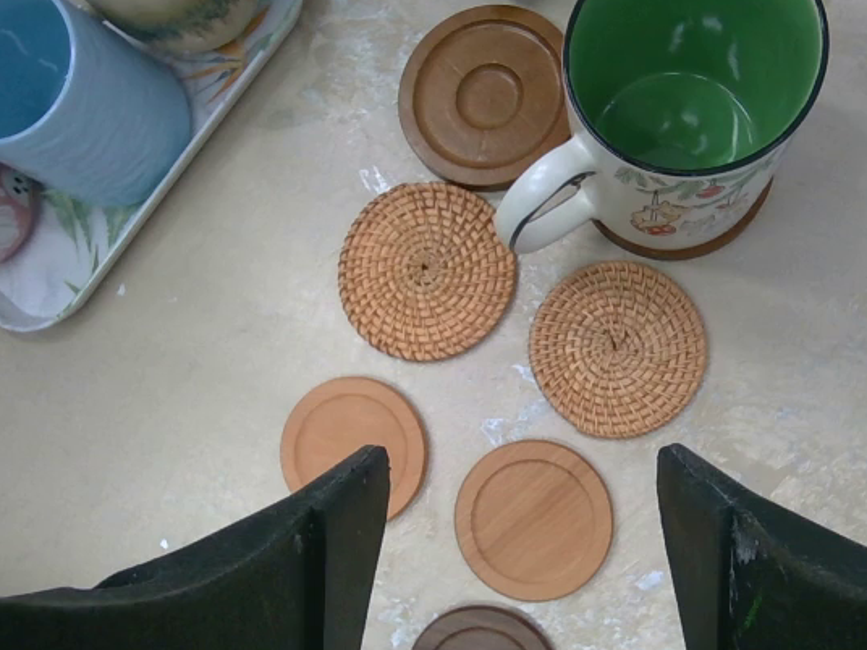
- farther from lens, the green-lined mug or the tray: tray
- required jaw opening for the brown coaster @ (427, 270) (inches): 4.2
